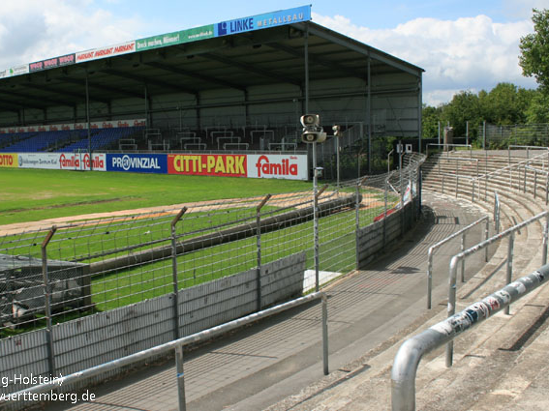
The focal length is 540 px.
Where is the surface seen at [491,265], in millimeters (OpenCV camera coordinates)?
(3934, 1096, 10375)

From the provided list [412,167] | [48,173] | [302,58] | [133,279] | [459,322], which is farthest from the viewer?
[48,173]

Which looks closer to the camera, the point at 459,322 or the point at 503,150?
the point at 459,322

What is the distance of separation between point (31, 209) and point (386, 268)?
13.9 metres

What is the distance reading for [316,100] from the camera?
44.6 metres

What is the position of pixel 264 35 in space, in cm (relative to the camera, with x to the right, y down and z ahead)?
(-55, -930, 2978)

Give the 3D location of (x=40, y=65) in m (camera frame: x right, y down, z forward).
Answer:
(-18.01, -10.82, 40.33)

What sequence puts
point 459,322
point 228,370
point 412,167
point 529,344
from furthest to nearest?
1. point 412,167
2. point 228,370
3. point 529,344
4. point 459,322

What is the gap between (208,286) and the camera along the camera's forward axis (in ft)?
26.0

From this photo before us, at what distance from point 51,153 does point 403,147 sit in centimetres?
3129

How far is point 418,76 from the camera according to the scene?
40.7 m

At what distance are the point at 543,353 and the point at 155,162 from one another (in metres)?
37.2

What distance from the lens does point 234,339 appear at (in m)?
7.72

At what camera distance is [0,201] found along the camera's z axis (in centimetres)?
2272

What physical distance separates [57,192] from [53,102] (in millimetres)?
37686

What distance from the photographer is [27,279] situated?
7111 mm

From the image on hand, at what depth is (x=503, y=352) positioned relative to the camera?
536cm

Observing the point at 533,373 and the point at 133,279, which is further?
the point at 133,279

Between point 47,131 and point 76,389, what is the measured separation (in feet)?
206

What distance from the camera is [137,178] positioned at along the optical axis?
3583 centimetres

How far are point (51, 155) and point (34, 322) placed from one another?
1784 inches

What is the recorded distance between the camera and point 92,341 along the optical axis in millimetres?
6420

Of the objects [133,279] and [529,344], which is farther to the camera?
[133,279]
